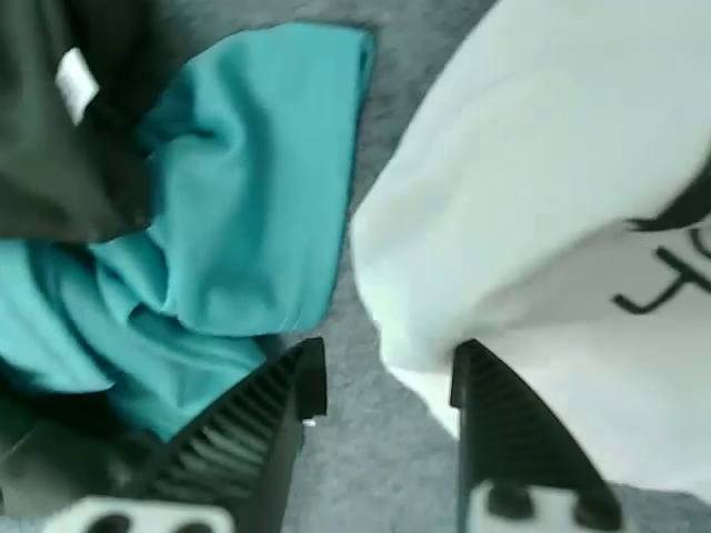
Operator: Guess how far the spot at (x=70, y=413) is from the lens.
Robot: ~8 inches
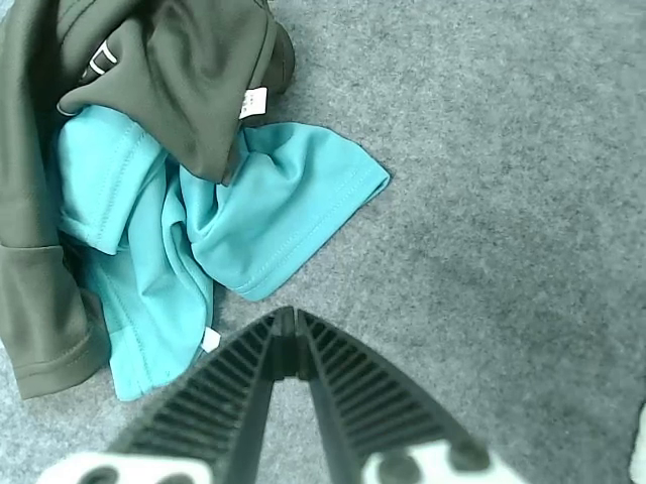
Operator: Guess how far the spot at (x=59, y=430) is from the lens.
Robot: ~10 inches
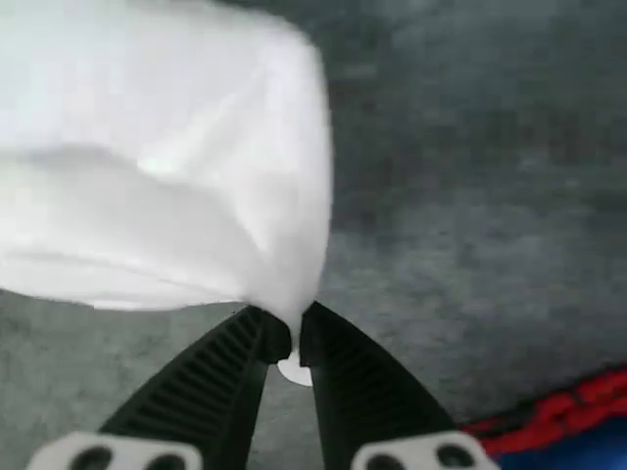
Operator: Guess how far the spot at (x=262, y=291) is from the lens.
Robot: ~5 inches
